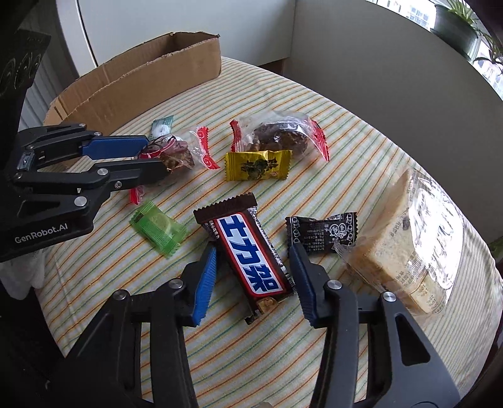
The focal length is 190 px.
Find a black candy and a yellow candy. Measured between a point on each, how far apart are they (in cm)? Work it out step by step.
Black candy: at (321, 232), depth ~ 12.1 cm
Yellow candy: at (258, 164), depth ~ 13.8 cm
Gap in the image plane ~ 6.2 cm
Depth gap = 13.8 - 12.1 = 1.7 cm
Total distance = sqrt(gap in the image plane**2 + depth gap**2) = sqrt(6.2**2 + 1.7**2) = 6.4 cm
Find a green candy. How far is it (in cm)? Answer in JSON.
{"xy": [157, 230], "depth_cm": 12.5}
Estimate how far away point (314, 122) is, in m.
0.168
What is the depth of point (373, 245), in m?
0.097
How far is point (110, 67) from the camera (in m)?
0.211
